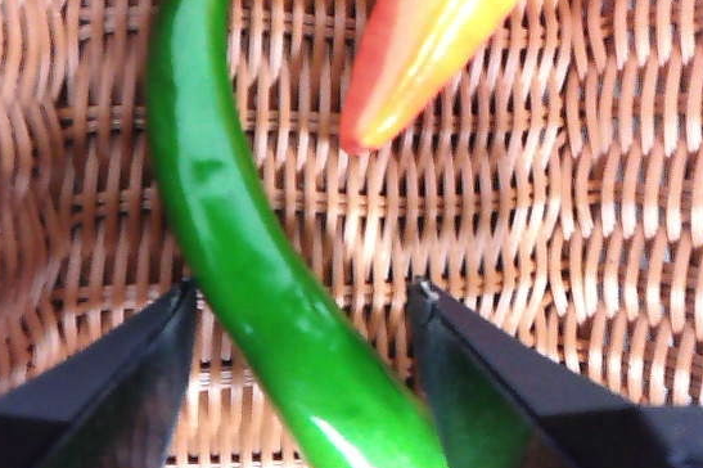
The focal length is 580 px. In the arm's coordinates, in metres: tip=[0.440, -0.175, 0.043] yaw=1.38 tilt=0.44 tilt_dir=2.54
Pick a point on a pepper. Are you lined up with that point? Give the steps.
Pepper: at (237, 243)
Where the gripper would land: (292, 287)
Error right in the image ≈ -0.016 m
Error up in the image ≈ 0.013 m
Image right, in the arm's axes = (cos(yaw), sin(yaw)) = (cos(1.38), sin(1.38)) = (0.190, 0.982)
Image up, in the arm's axes = (-sin(yaw), cos(yaw)) = (-0.982, 0.190)
Move = error right · image right + error up · image up = -0.016 · (0.190, 0.982) + 0.013 · (-0.982, 0.190) = (-0.016, -0.013) m
New position = tip + move = (0.440, -0.175) + (-0.016, -0.013) = (0.424, -0.188) m
Distance to move = √((-0.016)² + (-0.013)²) = 0.021 m
Lined up (within 0.02 m)? 0.021 ≥ 0.02, so no
